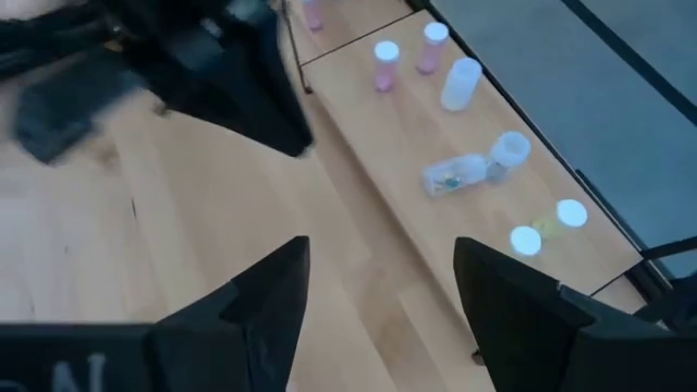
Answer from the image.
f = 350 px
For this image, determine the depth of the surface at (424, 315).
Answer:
39.1 cm
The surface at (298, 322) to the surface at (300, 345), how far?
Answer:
32.3 cm
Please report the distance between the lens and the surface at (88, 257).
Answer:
42.8 cm
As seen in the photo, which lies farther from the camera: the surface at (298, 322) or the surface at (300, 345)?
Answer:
the surface at (300, 345)
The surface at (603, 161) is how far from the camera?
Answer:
139.6 cm
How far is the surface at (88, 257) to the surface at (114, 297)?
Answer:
6.5 cm
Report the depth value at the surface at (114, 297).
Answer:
41.0 cm
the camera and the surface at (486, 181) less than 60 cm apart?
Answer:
yes
